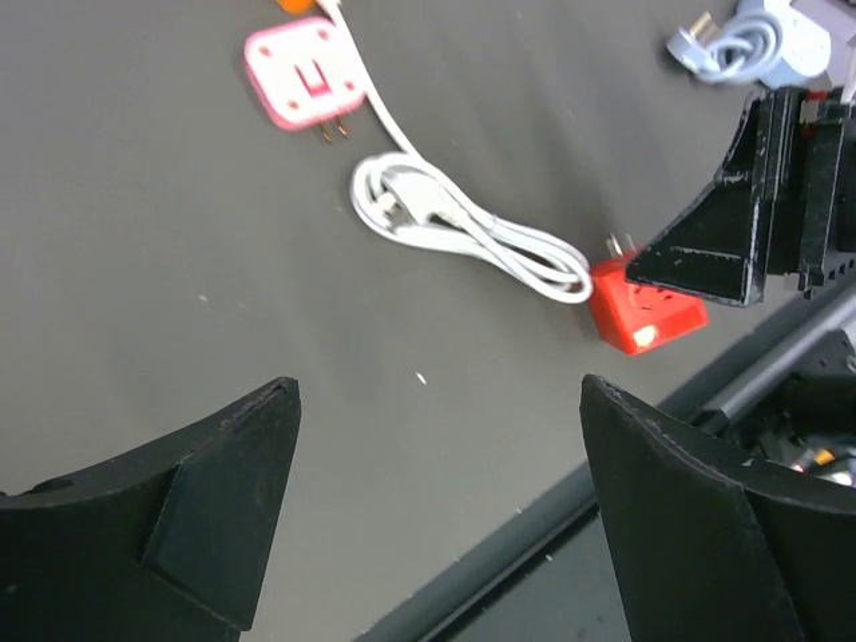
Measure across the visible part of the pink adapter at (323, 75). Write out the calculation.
Actual size ≈ 6.8 cm
Endpoints: (260, 97), (359, 64)
Size in the image = √((359 - 260)² + (97 - 64)²) = 104 px
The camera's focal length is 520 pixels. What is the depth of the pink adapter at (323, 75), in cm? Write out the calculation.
Depth = focal length · actual size / size in the image = 520 · 6.8 / 104 = 34.0 cm
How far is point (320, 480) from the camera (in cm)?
31.9
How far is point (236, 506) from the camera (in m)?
0.104
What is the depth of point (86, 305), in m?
0.281
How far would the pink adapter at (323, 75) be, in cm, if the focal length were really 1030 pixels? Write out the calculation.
Depth = focal length · actual size / size in the image = 1030 · 6.8 / 104 = 67.3 cm
